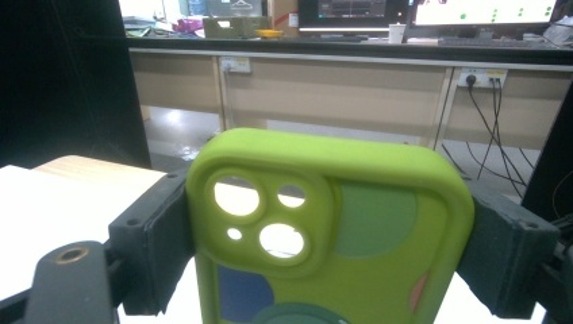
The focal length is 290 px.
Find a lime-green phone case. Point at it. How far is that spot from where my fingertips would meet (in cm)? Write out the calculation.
Where the fingertips would meet: at (309, 185), depth ≈ 11.2 cm
Lime-green phone case: at (335, 250), depth ≈ 8.4 cm
Forward = object depth - fingertip depth = 8.4 - 11.2 = -2.8 cm
Right of the fingertips ≈ 0.5 cm
Down from the fingertips ≈ 1.7 cm
Straight-line distance = √(forward² + right² + down²) = √((-2.8)² + 0.5² + 1.7²) = 3.3 cm
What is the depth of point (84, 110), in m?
1.36
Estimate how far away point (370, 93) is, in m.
1.49
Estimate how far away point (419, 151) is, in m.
0.08
